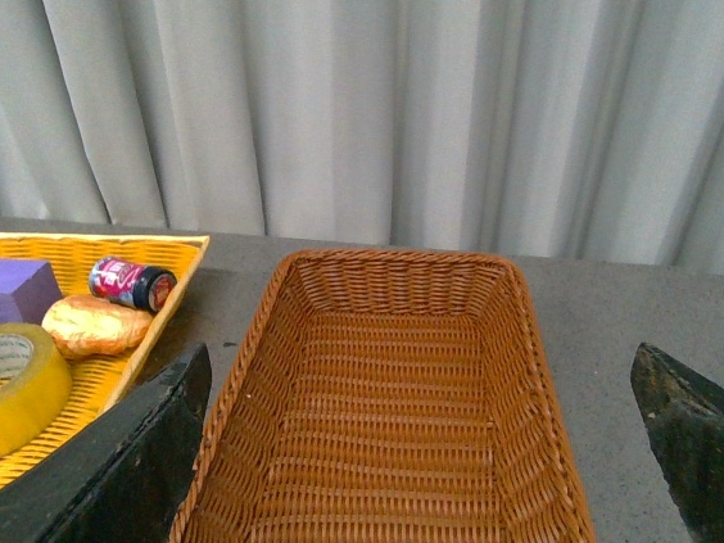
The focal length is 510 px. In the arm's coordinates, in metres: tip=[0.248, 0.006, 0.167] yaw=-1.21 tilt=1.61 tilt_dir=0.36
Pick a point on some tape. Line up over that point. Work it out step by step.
Tape: at (3, 393)
Spot straight below the gripper: below the picture
Error right in the picture ≈ -0.297 m
Error up in the picture ≈ 0.212 m
Picture right, in the arm's axes = (cos(yaw), sin(yaw)) = (cos(-1.21), sin(-1.21)) = (0.353, -0.936)
Picture up, in the arm's axes = (-sin(yaw), cos(yaw)) = (0.936, 0.353)
Move = error right × picture right + error up × picture up = -0.297 × (0.353, -0.936) + 0.212 × (0.936, 0.353) = (0.094, 0.353) m
Target = tip + move = (0.248, 0.006) + (0.094, 0.353) = (0.342, 0.359) m
Length of the move = √(0.094² + 0.353²) = 0.365 m
Lined up already (within 0.02 m)? 0.365 ≥ 0.02, so no
